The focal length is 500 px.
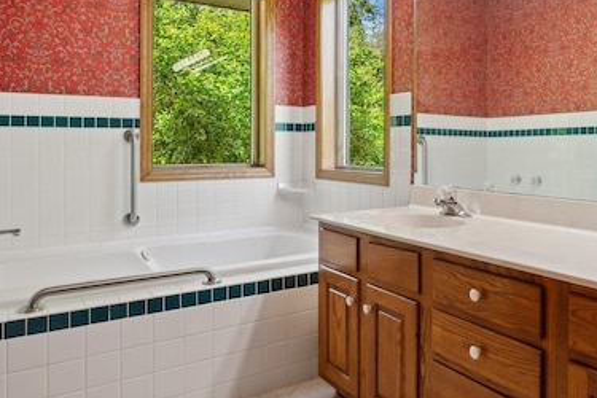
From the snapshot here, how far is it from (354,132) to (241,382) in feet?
5.30

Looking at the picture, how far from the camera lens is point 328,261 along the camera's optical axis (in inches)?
86.1

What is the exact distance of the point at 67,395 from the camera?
2.10 metres

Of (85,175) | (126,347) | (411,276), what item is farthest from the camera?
(85,175)

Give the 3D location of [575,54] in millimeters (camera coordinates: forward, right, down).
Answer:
(1647, 999, -518)

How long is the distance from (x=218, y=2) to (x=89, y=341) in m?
2.27

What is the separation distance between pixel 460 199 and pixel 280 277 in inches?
35.8

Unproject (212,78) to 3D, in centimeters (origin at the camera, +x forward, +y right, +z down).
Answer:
(344, -55, -81)

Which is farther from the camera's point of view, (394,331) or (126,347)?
(126,347)

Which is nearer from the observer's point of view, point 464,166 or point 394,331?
point 394,331

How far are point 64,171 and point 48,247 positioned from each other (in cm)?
41

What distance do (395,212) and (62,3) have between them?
83.8 inches

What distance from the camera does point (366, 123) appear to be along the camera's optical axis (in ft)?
10.1

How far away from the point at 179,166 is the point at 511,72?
2.20 metres

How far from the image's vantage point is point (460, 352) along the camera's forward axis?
1.49 meters

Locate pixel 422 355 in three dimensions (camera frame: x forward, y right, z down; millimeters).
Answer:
(1664, 415, 513)

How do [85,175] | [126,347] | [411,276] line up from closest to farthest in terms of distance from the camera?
[411,276]
[126,347]
[85,175]

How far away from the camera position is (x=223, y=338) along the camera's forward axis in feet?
7.70

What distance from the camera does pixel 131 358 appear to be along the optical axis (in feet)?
7.18

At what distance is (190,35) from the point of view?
3.38m

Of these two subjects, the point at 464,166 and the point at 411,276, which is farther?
the point at 464,166

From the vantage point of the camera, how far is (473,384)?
4.76 feet

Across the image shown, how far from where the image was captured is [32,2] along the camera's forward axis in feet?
9.29
